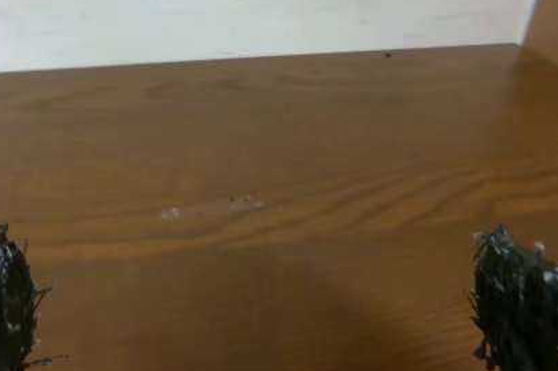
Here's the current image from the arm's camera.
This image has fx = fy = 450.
* **fingertip distance (the pale scuff at x=244, y=204):** 26.4 centimeters
